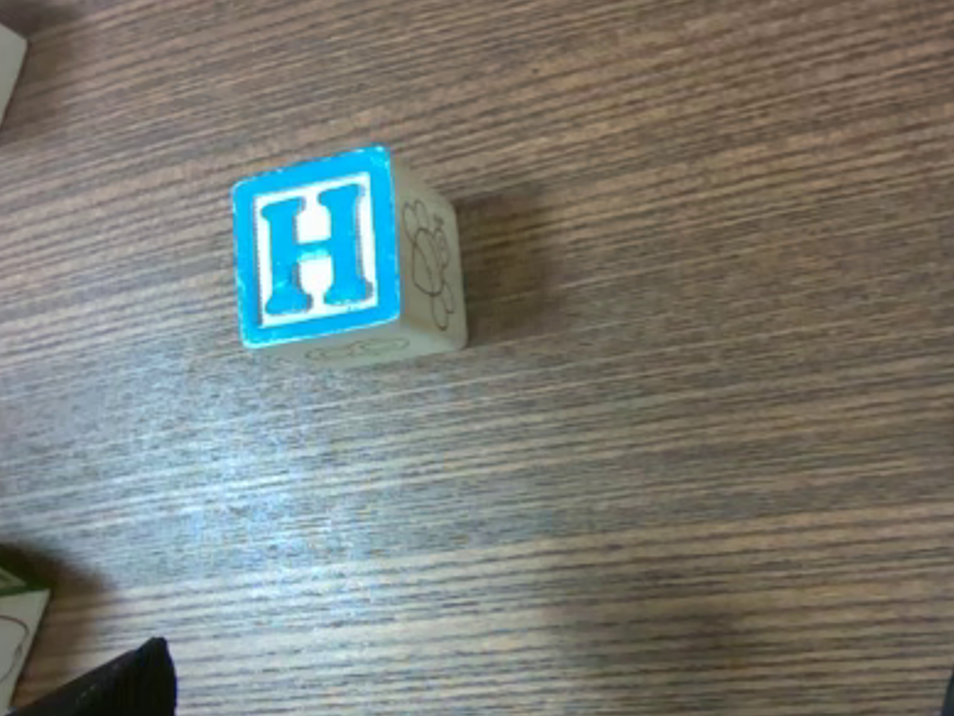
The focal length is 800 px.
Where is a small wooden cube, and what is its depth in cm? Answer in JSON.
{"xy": [347, 226], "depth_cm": 13.1}
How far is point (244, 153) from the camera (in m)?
0.174
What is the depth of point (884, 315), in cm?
13.8
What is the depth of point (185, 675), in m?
0.166
